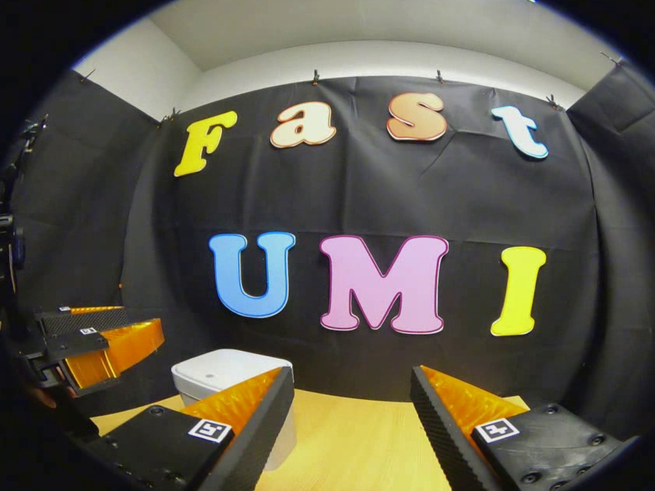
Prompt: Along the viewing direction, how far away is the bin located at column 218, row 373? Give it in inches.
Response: 14.3

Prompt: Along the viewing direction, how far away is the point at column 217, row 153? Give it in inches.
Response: 30.6

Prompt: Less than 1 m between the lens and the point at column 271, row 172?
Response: Yes

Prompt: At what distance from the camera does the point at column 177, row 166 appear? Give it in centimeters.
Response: 80.6

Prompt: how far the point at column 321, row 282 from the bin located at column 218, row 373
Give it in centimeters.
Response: 41.5

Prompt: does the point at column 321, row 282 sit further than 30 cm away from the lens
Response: Yes

